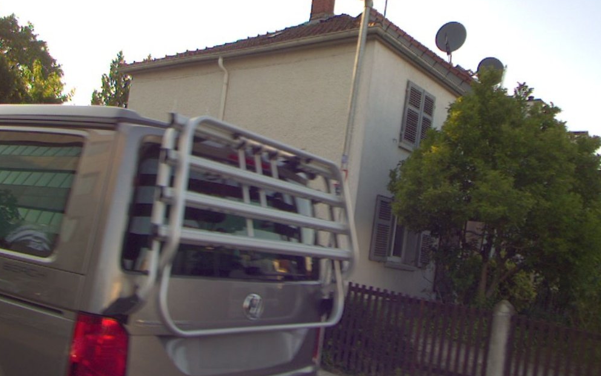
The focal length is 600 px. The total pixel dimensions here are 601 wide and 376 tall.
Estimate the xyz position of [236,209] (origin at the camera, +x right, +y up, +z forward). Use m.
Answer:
(-0.29, -0.10, 2.69)

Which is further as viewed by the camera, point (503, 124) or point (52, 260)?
point (503, 124)

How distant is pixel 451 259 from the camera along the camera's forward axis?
11.6 meters

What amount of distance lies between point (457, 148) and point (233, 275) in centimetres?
948

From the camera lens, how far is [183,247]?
2.26 meters

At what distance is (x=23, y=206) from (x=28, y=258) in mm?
302

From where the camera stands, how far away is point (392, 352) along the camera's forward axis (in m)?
6.90

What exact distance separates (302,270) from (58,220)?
152cm

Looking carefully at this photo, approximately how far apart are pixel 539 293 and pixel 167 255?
14.2 m

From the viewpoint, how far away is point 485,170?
10.1m

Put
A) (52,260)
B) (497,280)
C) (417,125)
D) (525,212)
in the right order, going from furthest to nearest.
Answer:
1. (417,125)
2. (497,280)
3. (525,212)
4. (52,260)

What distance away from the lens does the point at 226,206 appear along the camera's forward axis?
8.64 feet

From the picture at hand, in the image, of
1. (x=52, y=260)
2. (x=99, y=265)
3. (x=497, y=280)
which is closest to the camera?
(x=99, y=265)

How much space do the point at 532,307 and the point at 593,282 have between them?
3.27 metres

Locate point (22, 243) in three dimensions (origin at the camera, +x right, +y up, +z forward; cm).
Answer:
(-124, -24, 263)

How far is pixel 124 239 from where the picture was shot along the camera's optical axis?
7.90ft

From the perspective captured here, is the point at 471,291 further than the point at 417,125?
No

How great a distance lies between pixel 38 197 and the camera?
2751mm

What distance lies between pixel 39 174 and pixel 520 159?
876 centimetres

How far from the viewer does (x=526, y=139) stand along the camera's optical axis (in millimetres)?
9929

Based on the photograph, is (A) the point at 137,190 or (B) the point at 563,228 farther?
(B) the point at 563,228

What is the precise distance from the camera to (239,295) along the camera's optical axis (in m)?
2.86

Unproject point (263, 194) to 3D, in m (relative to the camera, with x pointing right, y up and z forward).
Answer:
(-0.18, -0.04, 2.98)
